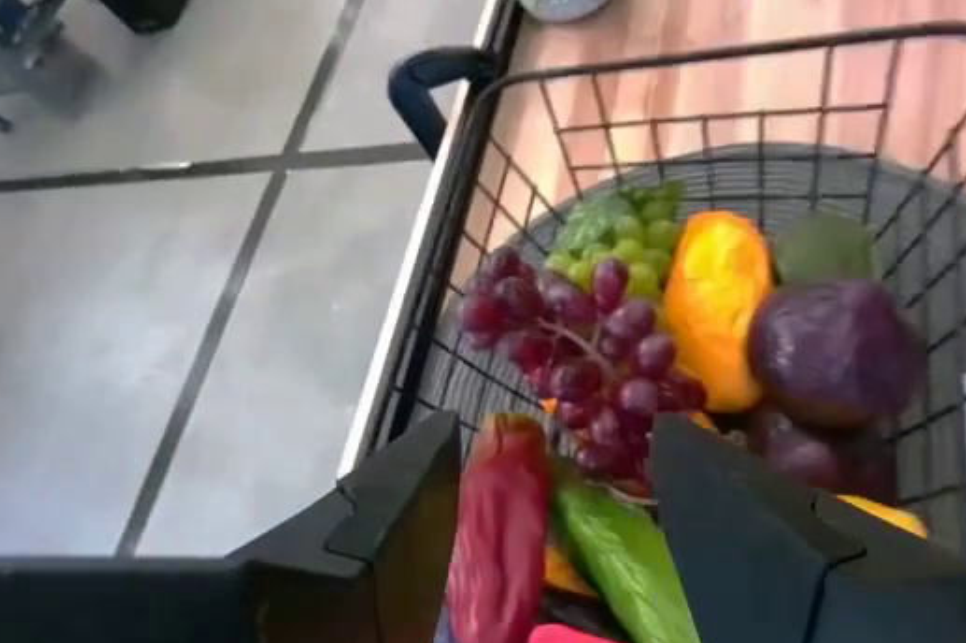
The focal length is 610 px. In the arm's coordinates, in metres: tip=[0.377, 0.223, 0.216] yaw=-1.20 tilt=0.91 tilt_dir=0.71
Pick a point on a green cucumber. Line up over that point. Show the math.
Green cucumber: pixel (630, 574)
Where the gripper would land: (717, 576)
Offset right in the image ≈ -0.018 m
Offset up in the image ≈ -0.009 m
Image right, in the arm's axes = (cos(yaw), sin(yaw)) = (cos(-1.20), sin(-1.20)) = (0.362, -0.932)
Image up, in the arm's axes = (-sin(yaw), cos(yaw)) = (0.932, 0.362)
Move = offset right * image right + offset up * image up = -0.018 * (0.362, -0.932) + (-0.009) * (0.932, 0.362) = (-0.015, 0.014) m
New position = tip + move = (0.377, 0.223) + (-0.015, 0.014) = (0.362, 0.237) m
Length of the move = sqrt((-0.015)^2 + 0.014^2) = 0.021 m
Lined up to begin with (within 0.02 m)? 0.021 >= 0.02, so no
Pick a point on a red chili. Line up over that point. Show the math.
Red chili: pixel (494, 537)
Where the gripper would land: (717, 576)
Offset right in the image ≈ -0.069 m
Offset up in the image ≈ 0.007 m
Image right, in the arm's axes = (cos(yaw), sin(yaw)) = (cos(-1.20), sin(-1.20)) = (0.362, -0.932)
Image up, in the arm's axes = (-sin(yaw), cos(yaw)) = (0.932, 0.362)
Move = offset right * image right + offset up * image up = -0.069 * (0.362, -0.932) + 0.007 * (0.932, 0.362) = (-0.018, 0.067) m
New position = tip + move = (0.377, 0.223) + (-0.018, 0.067) = (0.359, 0.290) m
Length of the move = sqrt((-0.018)^2 + 0.067^2) = 0.069 m
Lined up to begin with (within 0.02 m)? 0.069 >= 0.02, so no
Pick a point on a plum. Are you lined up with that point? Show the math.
Plum: pixel (830, 354)
Where the gripper would land: (717, 576)
Offset right in the image ≈ 0.061 m
Offset up in the image ≈ 0.064 m
Image right, in the arm's axes = (cos(yaw), sin(yaw)) = (cos(-1.20), sin(-1.20)) = (0.362, -0.932)
Image up, in the arm's axes = (-sin(yaw), cos(yaw)) = (0.932, 0.362)
Move = offset right * image right + offset up * image up = 0.061 * (0.362, -0.932) + 0.064 * (0.932, 0.362) = (0.082, -0.034) m
New position = tip + move = (0.377, 0.223) + (0.082, -0.034) = (0.459, 0.189) m
Length of the move = sqrt(0.082^2 + (-0.034)^2) = 0.089 m
Lined up (within 0.02 m)? 0.089 >= 0.02, so no
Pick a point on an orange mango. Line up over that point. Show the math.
Orange mango: pixel (716, 301)
Where the gripper would land: (717, 576)
Offset right in the image ≈ 0.025 m
Offset up in the image ≈ 0.113 m
Image right, in the arm's axes = (cos(yaw), sin(yaw)) = (cos(-1.20), sin(-1.20)) = (0.362, -0.932)
Image up, in the arm's axes = (-sin(yaw), cos(yaw)) = (0.932, 0.362)
Move = offset right * image right + offset up * image up = 0.025 * (0.362, -0.932) + 0.113 * (0.932, 0.362) = (0.114, 0.018) m
New position = tip + move = (0.377, 0.223) + (0.114, 0.018) = (0.491, 0.241) m
Length of the move = sqrt(0.114^2 + 0.018^2) = 0.115 m
Lined up to begin with (within 0.02 m)? 0.115 >= 0.02, so no
